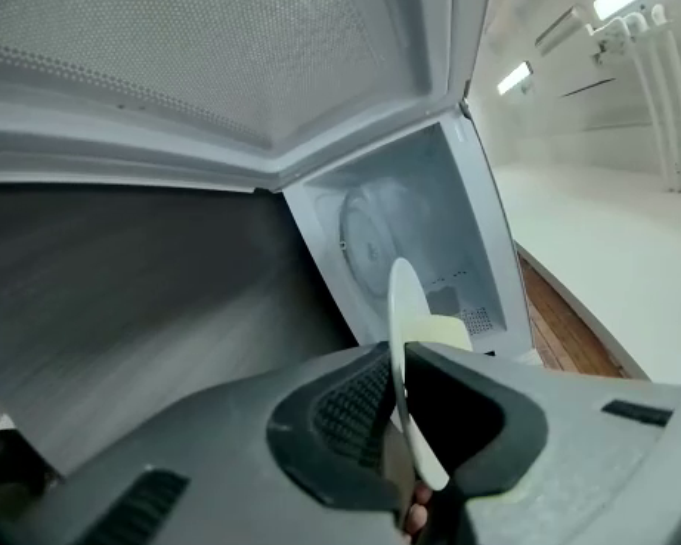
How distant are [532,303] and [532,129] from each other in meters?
3.490

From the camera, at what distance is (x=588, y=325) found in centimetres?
59.7

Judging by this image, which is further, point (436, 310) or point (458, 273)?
point (458, 273)

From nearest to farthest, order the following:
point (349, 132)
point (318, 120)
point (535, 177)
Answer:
point (318, 120) < point (349, 132) < point (535, 177)

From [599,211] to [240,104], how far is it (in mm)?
2059

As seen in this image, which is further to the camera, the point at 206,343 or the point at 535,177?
the point at 535,177

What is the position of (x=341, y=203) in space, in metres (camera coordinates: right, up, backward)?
(0.000, 0.114, -0.360)

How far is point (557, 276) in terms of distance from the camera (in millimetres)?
821

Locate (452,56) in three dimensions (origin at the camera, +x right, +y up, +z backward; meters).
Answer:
(0.065, 0.138, -0.090)

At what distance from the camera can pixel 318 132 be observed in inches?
6.92

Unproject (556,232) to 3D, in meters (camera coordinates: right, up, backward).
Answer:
(1.462, 0.222, -1.069)

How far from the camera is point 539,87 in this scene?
5.046ft

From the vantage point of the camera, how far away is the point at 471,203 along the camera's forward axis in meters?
0.205

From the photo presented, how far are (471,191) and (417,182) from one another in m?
0.281

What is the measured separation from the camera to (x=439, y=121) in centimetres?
18.2

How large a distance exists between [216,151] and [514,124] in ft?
16.044

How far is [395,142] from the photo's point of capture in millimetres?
211

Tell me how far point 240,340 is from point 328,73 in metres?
0.215

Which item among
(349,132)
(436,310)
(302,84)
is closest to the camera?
(302,84)

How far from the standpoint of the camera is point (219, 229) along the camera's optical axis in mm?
205

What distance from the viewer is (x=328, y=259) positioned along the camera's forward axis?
0.969ft

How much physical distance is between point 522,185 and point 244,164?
3.155 meters

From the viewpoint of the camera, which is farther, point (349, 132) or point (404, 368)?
point (349, 132)
